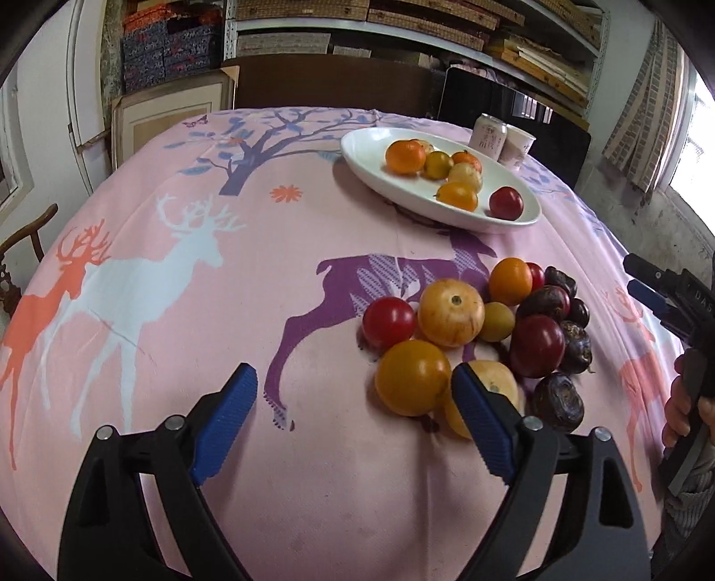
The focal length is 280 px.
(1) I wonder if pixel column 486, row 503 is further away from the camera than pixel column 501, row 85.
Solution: No.
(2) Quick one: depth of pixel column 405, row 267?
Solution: I'd estimate 21 cm.
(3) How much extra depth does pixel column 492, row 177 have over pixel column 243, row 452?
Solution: Close to 23 cm.
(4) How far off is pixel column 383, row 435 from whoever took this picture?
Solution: 13 cm, roughly.
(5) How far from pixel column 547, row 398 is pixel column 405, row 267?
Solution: Around 14 cm, point to point.
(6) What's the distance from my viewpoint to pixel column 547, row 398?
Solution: Around 12 cm.
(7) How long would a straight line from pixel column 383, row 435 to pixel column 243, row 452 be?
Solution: 7 cm
